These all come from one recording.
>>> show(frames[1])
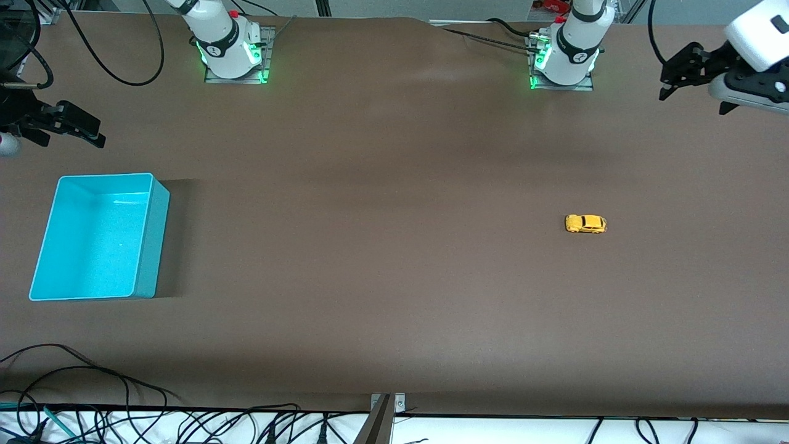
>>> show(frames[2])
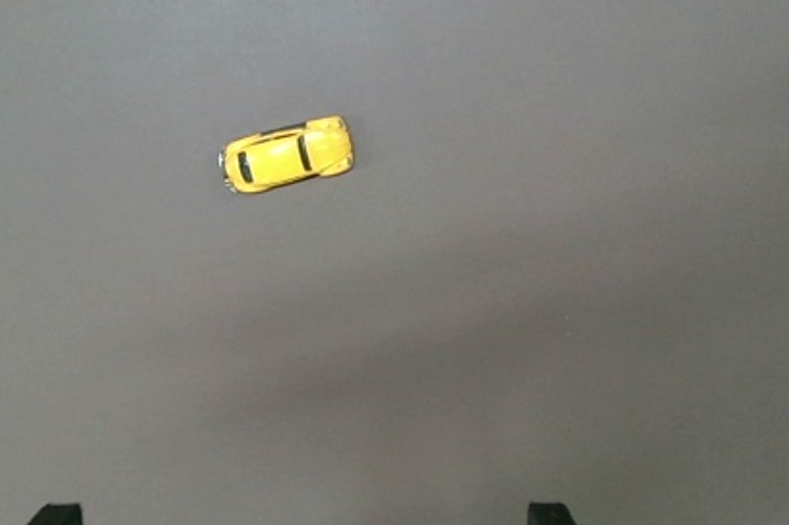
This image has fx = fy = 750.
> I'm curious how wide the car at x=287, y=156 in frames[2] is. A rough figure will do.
4 cm.
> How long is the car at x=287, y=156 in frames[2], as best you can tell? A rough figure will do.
11 cm.
